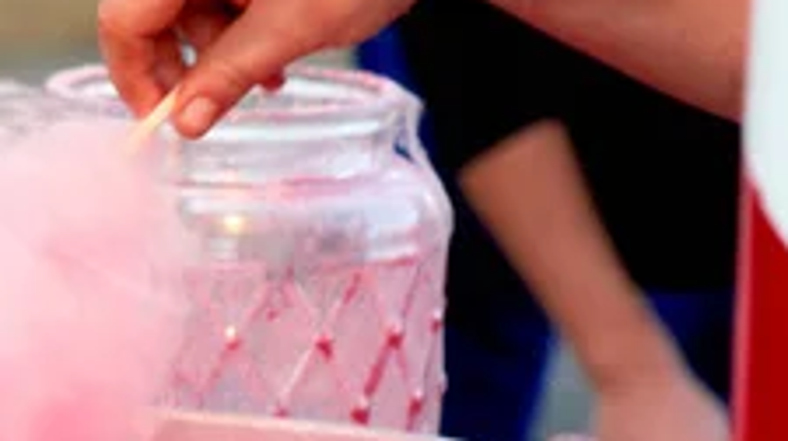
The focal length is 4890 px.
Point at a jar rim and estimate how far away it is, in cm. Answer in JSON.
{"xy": [274, 110], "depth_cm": 221.6}
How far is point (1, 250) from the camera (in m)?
1.673
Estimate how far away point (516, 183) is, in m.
2.826
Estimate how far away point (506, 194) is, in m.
2.829
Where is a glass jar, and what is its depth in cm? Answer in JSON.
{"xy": [309, 253], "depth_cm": 223.8}
